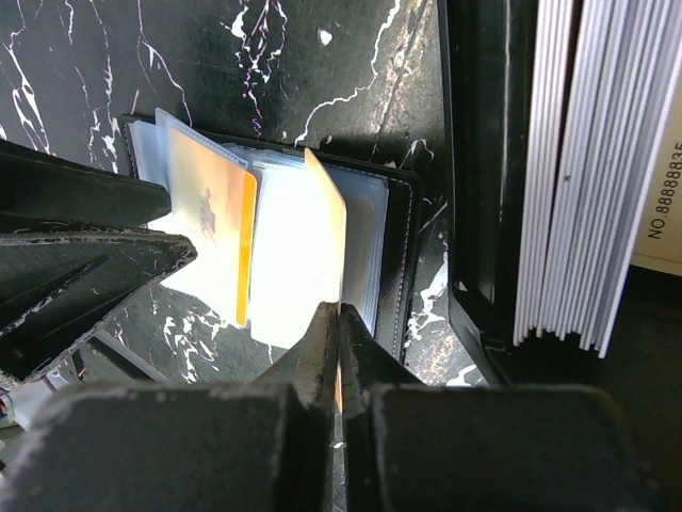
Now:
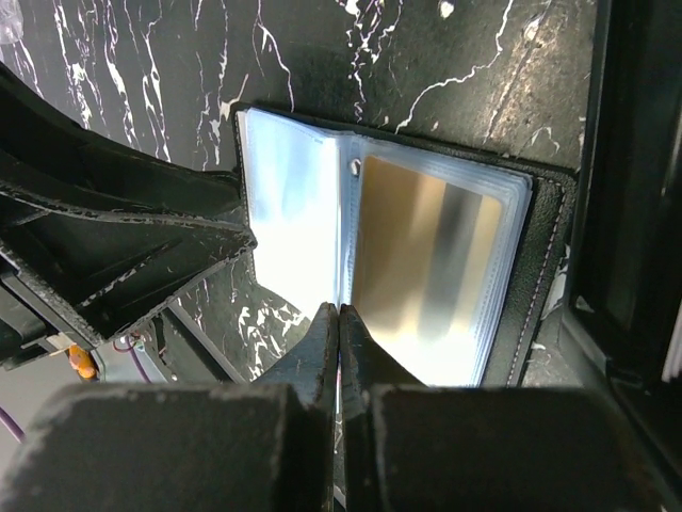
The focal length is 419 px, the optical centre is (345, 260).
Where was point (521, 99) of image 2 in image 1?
[399, 116]
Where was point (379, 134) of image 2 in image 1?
[280, 148]
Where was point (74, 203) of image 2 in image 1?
out of view
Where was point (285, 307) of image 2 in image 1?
[210, 312]
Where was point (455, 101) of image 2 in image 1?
[344, 118]
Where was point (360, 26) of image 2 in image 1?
[248, 48]
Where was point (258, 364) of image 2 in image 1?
[190, 369]
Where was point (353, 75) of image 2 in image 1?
[247, 93]
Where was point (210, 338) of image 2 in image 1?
[135, 352]
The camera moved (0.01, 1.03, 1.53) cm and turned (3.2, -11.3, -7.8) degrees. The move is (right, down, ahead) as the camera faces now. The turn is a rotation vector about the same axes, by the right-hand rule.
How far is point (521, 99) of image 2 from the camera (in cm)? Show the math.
Match in image 1: (399, 116)
Lens distortion: small
With the camera's turn undone = (399, 116) rotated by (-3.2, 11.3, 7.8) degrees = (503, 150)
Shift in y = 150 - 99 = 51 px
Pixels from centre = 150 - 260 = -110 px
Depth = (focal length * move down - pixels from centre * move ahead) / shift = (419 * 1.03 - (-110) * 1.53) / 51 = (431.57 - (-168.3)) / 51 = 599.87 / 51 = 11.8 cm
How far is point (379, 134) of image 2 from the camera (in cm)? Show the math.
Match in image 1: (280, 148)
Lens distortion: small
With the camera's turn undone = (280, 148) rotated by (-3.2, 11.3, 7.8) degrees = (377, 171)
Shift in y = 171 - 134 = 37 px
Pixels from centre = 171 - 260 = -89 px
Depth = (focal length * move down - pixels from centre * move ahead) / shift = (419 * 1.03 - (-89) * 1.53) / 37 = (431.57 - (-136.17)) / 37 = 567.74 / 37 = 15.3 cm
